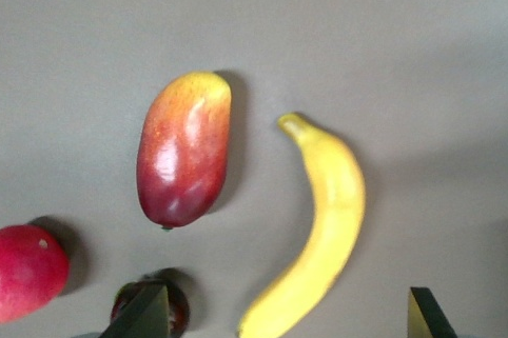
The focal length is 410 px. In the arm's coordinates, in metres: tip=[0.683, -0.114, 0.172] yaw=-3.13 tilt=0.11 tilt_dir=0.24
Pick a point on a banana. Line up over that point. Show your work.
Banana: at (320, 229)
Spot straight below the gripper: (318, 217)
Error right in the picture ≈ 0.002 m
Error up in the picture ≈ -0.008 m
Picture right, in the arm's axes = (cos(yaw), sin(yaw)) = (cos(-3.13), sin(-3.13)) = (-1.000, -0.012)
Picture up, in the arm's axes = (-sin(yaw), cos(yaw)) = (0.012, -1.000)
Move = error right × picture right + error up × picture up = 0.002 × (-1.000, -0.012) + (-0.008) × (0.012, -1.000) = (-0.002, 0.008) m
New position = tip + move = (0.683, -0.114) + (-0.002, 0.008) = (0.681, -0.106) m
Length of the move = √((-0.002)² + 0.008²) = 0.008 m
Lined up already (within 0.02 m)? 0.008 < 0.02, so yes
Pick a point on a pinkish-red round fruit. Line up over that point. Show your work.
Pinkish-red round fruit: at (15, 274)
Spot straight below the gripper: (318, 217)
Error right in the picture ≈ -0.233 m
Error up in the picture ≈ -0.043 m
Picture right, in the arm's axes = (cos(yaw), sin(yaw)) = (cos(-3.13), sin(-3.13)) = (-1.000, -0.012)
Picture up, in the arm's axes = (-sin(yaw), cos(yaw)) = (0.012, -1.000)
Move = error right × picture right + error up × picture up = -0.233 × (-1.000, -0.012) + (-0.043) × (0.012, -1.000) = (0.232, 0.046) m
New position = tip + move = (0.683, -0.114) + (0.232, 0.046) = (0.915, -0.068) m
Length of the move = √(0.232² + 0.046²) = 0.237 m
Lined up already (within 0.02 m)? 0.237 ≥ 0.02, so no
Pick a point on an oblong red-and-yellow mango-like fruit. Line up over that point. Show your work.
Oblong red-and-yellow mango-like fruit: at (183, 162)
Spot straight below the gripper: (318, 217)
Error right in the picture ≈ -0.093 m
Error up in the picture ≈ 0.043 m
Picture right, in the arm's axes = (cos(yaw), sin(yaw)) = (cos(-3.13), sin(-3.13)) = (-1.000, -0.012)
Picture up, in the arm's axes = (-sin(yaw), cos(yaw)) = (0.012, -1.000)
Move = error right × picture right + error up × picture up = -0.093 × (-1.000, -0.012) + 0.043 × (0.012, -1.000) = (0.094, -0.042) m
New position = tip + move = (0.683, -0.114) + (0.094, -0.042) = (0.777, -0.156) m
Length of the move = √(0.094² + (-0.042)²) = 0.103 m
Lined up already (within 0.02 m)? 0.103 ≥ 0.02, so no
